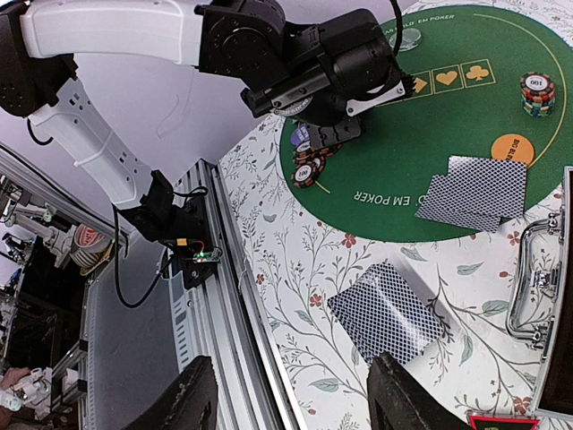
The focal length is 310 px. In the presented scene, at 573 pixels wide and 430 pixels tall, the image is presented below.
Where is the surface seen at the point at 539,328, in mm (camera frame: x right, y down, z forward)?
(204, 93, 177)

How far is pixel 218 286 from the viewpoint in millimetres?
429

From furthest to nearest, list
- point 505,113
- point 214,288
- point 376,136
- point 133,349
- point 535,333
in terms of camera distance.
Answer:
point 133,349 → point 214,288 → point 376,136 → point 505,113 → point 535,333

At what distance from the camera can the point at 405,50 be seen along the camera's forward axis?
438 mm

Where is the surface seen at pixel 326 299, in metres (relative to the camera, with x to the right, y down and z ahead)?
(0.041, 0.093, 0.318)

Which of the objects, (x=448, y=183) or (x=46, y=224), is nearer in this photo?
(x=448, y=183)

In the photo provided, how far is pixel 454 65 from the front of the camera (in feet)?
1.18

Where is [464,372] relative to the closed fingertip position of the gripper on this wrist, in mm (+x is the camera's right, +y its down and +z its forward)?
(145, 80, 108)

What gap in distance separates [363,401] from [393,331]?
0.239ft

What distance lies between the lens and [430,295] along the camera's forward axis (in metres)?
0.25

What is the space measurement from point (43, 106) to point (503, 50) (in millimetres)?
585

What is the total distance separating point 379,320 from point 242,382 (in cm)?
18.5

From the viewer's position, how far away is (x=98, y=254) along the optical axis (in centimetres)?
75.8

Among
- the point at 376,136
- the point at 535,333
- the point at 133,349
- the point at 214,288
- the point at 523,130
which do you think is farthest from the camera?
the point at 133,349

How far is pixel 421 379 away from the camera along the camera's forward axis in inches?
8.68

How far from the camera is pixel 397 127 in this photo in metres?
0.37

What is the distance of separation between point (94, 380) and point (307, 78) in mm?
726

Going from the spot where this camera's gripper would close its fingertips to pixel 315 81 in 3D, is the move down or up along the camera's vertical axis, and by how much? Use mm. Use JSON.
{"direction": "up", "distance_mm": 166}

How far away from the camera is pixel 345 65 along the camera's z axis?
231 mm

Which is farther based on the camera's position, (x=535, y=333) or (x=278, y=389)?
(x=278, y=389)

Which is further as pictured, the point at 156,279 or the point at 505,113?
the point at 156,279

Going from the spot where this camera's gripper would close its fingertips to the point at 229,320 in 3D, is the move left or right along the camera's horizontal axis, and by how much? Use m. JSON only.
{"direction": "left", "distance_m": 0.079}

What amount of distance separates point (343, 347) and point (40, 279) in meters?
3.75

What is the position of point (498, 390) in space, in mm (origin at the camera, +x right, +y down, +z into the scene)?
(168, 142, 176)

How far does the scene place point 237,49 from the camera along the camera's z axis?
0.21m

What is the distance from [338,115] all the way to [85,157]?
0.31 meters

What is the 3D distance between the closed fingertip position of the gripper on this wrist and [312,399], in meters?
0.22
